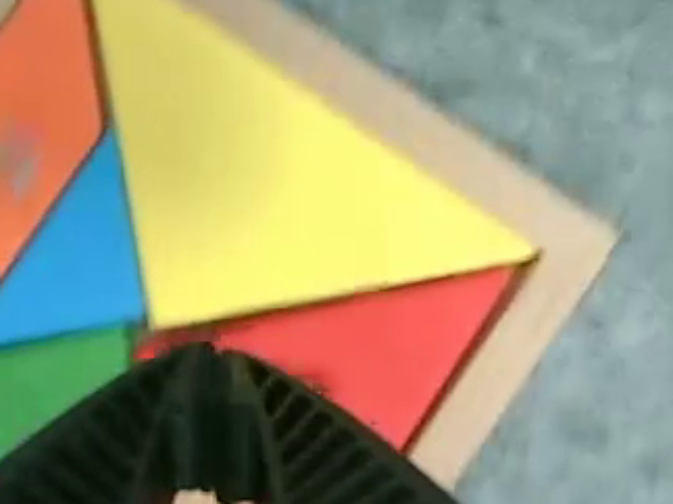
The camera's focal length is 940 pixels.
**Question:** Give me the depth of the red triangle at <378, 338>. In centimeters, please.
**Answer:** 16.7

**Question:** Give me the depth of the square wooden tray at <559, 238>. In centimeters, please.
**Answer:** 16.9

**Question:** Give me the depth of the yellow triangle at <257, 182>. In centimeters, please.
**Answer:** 16.5

